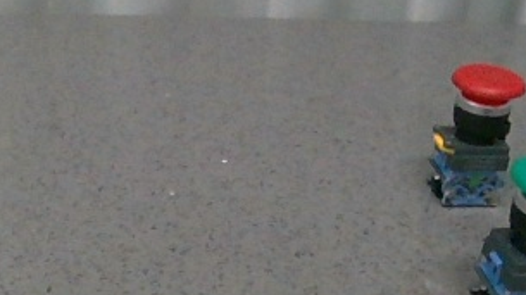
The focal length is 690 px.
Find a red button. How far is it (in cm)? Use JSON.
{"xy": [495, 85], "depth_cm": 36.6}
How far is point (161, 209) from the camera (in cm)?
39.4
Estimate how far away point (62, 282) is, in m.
0.337
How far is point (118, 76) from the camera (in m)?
0.567
